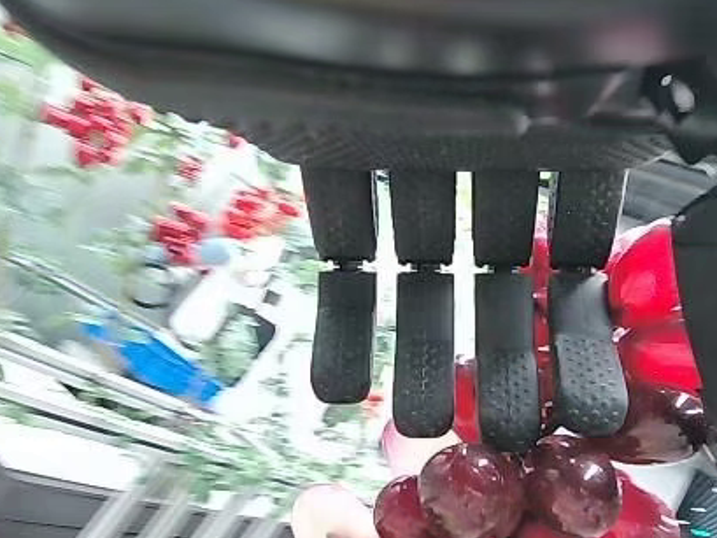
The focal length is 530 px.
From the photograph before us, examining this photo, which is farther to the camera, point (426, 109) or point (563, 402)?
point (563, 402)

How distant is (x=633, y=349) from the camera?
10.8 centimetres

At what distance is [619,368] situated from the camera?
99 mm

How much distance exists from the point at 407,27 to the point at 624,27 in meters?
0.019

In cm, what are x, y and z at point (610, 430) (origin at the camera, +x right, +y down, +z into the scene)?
(4.9, 3.1, 9.4)

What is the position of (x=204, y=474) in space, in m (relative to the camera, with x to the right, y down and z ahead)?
(-0.283, 0.383, 1.019)

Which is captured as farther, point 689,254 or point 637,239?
point 637,239

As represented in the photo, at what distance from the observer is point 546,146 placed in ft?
0.222

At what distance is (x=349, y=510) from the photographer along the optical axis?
146 mm

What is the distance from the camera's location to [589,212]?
0.110 m

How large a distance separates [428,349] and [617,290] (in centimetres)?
4.6

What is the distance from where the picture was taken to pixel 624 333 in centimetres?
11.1

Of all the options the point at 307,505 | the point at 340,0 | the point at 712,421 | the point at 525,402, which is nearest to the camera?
the point at 340,0

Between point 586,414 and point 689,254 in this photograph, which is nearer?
point 689,254

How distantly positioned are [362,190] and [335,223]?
0.40 inches

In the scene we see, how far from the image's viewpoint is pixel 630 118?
0.058m

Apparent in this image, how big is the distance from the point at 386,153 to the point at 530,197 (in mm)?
47

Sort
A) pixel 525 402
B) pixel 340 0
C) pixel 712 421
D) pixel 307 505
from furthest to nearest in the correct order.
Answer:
pixel 307 505
pixel 525 402
pixel 712 421
pixel 340 0

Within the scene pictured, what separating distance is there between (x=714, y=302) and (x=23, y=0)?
83 mm

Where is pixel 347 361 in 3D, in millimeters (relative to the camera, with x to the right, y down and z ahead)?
(-2, 23, 130)

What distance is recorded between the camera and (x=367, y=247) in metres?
0.132

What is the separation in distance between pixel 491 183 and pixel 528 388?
4.5cm

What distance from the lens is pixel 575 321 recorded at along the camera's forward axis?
10.8cm
